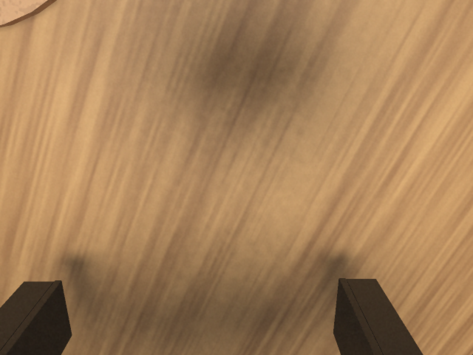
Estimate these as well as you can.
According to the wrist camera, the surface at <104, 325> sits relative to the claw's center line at 24 millimeters down.
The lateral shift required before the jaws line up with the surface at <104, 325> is 39 millimeters to the left.
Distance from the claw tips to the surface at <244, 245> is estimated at 26 millimeters.
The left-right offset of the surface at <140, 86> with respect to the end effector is 18 millimeters to the left.
